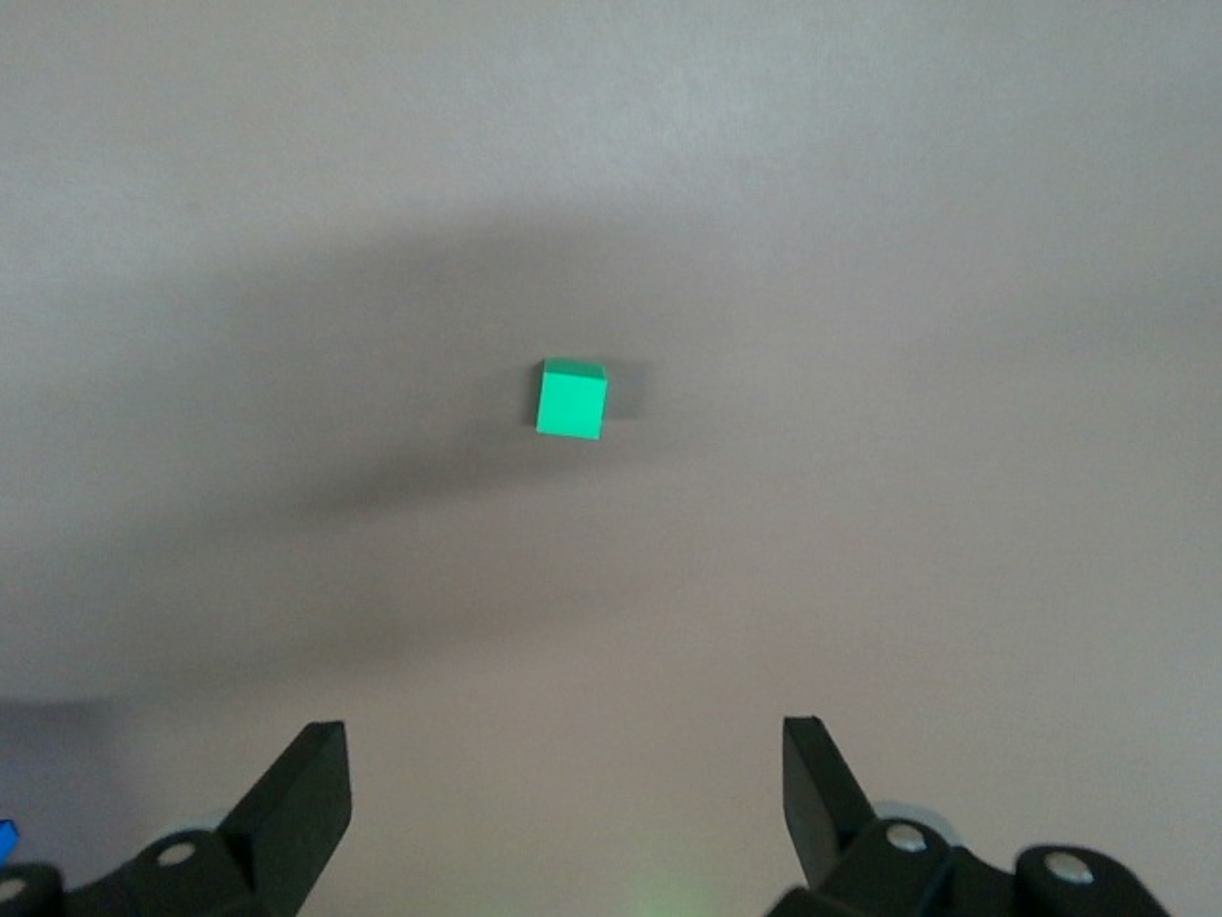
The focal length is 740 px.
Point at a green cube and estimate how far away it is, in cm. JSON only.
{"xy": [575, 386], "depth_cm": 42.0}
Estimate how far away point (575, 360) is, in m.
0.445
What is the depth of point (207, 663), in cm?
50.4
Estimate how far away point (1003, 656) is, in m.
0.544
